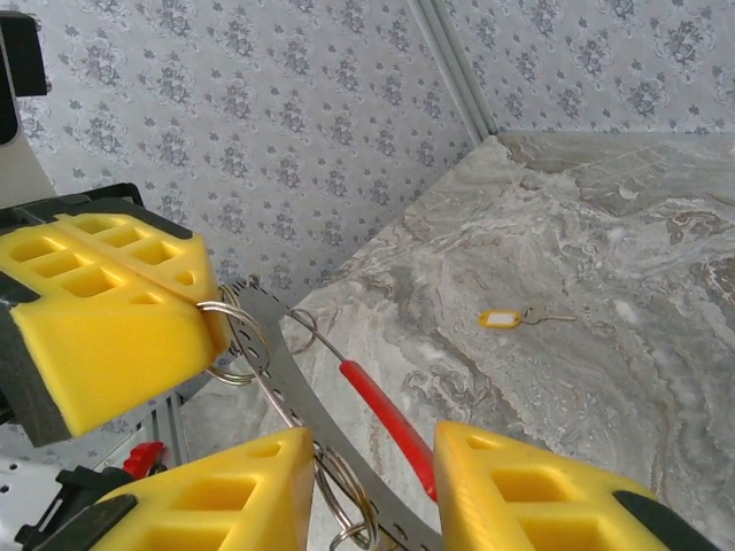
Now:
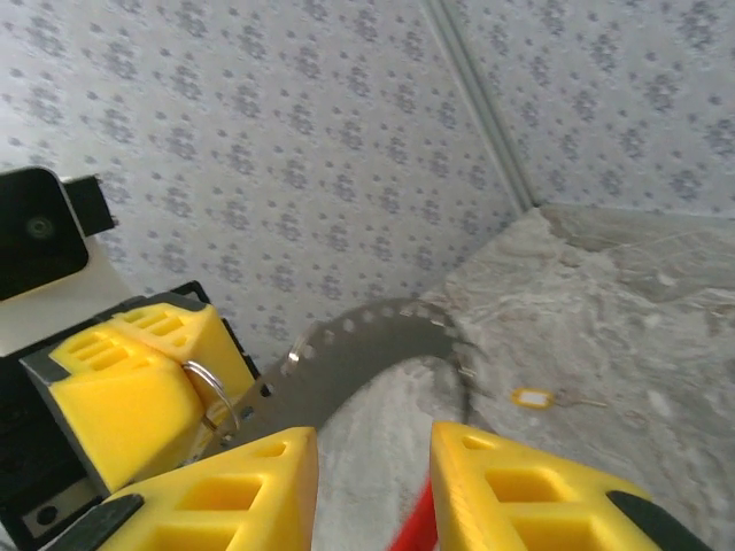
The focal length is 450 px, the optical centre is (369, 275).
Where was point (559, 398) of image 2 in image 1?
[527, 317]
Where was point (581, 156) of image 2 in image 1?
[539, 76]
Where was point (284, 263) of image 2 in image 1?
[231, 202]
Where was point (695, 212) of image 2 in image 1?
[652, 128]
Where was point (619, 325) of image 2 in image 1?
[583, 241]
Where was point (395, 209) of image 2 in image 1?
[348, 141]
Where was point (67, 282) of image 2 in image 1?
out of view
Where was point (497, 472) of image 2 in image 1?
on the gripper
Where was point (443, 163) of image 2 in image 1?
[397, 90]
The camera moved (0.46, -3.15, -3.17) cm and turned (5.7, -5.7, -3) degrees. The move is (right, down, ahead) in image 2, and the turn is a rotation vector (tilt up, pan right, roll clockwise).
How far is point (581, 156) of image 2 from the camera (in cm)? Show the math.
In image 1: (539, 76)
Lens distortion: small
With the camera's turn undone = (539, 76) rotated by (-5.7, 5.7, 3) degrees = (594, 130)
Parallax in y = 130 − 156 = -26 px
Pixels from centre = 130 − 275 = -145 px
Depth = (focal length × move down − pixels from centre × move ahead) / parallax = (450 × (-3.15) − (-145) × (-3.17)) / (-26) = (-1417.5 − 459.65) / (-26) = -1877.15 / (-26) = 72.2 cm
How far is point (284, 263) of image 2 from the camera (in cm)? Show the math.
In image 1: (231, 202)
Lens distortion: small
With the camera's turn undone = (231, 202) rotated by (-5.7, 5.7, 3) degrees = (283, 243)
Parallax in y = 243 − 263 = -20 px
Pixels from centre = 243 − 275 = -32 px
Depth = (focal length × move down − pixels from centre × move ahead) / parallax = (450 × (-3.15) − (-32) × (-3.17)) / (-20) = (-1417.5 − 101.44) / (-20) = -1518.94 / (-20) = 75.9 cm
